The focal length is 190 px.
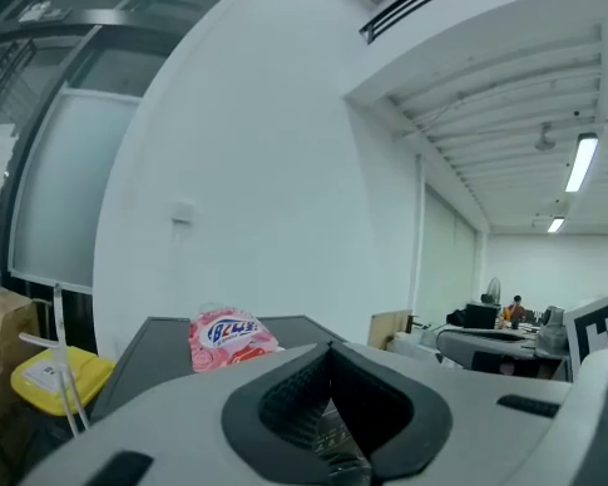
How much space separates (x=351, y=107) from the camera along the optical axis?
1288mm

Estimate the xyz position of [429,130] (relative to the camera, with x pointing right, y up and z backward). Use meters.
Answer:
(1.313, 1.230, -1.614)

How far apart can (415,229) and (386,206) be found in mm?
531

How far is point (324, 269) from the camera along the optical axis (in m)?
1.161

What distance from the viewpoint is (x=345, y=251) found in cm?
124.8

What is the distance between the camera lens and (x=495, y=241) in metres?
3.430

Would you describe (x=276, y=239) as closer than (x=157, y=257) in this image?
No

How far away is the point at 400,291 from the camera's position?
1.588m

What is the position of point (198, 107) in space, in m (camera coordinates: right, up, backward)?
(-0.544, 0.684, -0.794)

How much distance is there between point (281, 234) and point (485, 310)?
244.3 centimetres

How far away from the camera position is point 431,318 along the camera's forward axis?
2302 mm

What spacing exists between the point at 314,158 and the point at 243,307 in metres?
0.950

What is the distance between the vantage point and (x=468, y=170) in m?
2.039

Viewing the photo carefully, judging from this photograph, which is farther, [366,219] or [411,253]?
[411,253]

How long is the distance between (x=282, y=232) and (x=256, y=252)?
0.179 meters

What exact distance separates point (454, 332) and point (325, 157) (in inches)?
47.51

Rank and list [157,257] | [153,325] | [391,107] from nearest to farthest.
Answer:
[153,325] → [157,257] → [391,107]

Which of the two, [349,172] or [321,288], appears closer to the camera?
[321,288]

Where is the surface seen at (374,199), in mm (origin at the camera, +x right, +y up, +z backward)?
(544, 343, -1400)

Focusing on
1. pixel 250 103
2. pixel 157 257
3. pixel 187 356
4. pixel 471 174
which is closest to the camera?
pixel 187 356

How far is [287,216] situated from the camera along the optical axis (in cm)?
104.5

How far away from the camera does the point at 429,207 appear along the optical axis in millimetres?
2178

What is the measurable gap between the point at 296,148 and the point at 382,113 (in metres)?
0.972
